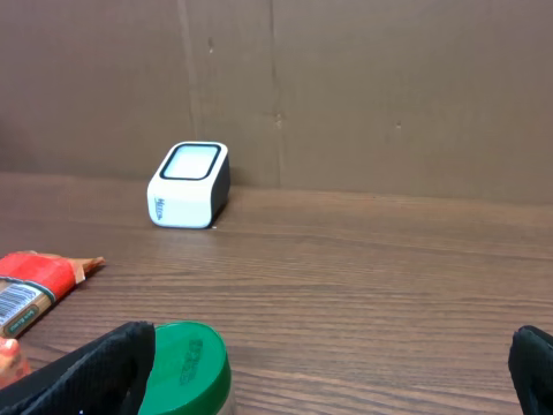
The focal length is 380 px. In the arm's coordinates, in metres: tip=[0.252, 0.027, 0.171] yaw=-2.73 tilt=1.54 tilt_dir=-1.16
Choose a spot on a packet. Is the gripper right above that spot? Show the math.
Packet: at (25, 283)
Where the gripper would land: below the image
Error right in the image ~ -0.295 m
Error up in the image ~ 0.216 m
Image right, in the arm's axes = (cos(yaw), sin(yaw)) = (cos(-2.73), sin(-2.73)) = (-0.916, -0.400)
Image up, in the arm's axes = (-sin(yaw), cos(yaw)) = (0.400, -0.916)
Move = error right * image right + error up * image up = -0.295 * (-0.916, -0.400) + 0.216 * (0.400, -0.916) = (0.357, -0.080) m
Goal = tip + move = (0.252, 0.027) + (0.357, -0.080) = (0.609, -0.053) m
Length of the move = sqrt(0.357**2 + (-0.080)**2) = 0.366 m
Lined up (within 0.02 m)? 0.366 >= 0.02, so no
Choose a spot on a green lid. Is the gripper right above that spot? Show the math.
Green lid: at (189, 382)
Where the gripper would land: below the image
Error right in the image ~ -0.076 m
Error up in the image ~ 0.067 m
Image right, in the arm's axes = (cos(yaw), sin(yaw)) = (cos(-2.73), sin(-2.73)) = (-0.916, -0.400)
Image up, in the arm's axes = (-sin(yaw), cos(yaw)) = (0.400, -0.916)
Move = error right * image right + error up * image up = -0.076 * (-0.916, -0.400) + 0.067 * (0.400, -0.916) = (0.096, -0.031) m
Goal = tip + move = (0.252, 0.027) + (0.096, -0.031) = (0.348, -0.004) m
Length of the move = sqrt(0.096**2 + (-0.031)**2) = 0.101 m
Lined up (within 0.02 m)? 0.101 >= 0.02, so no
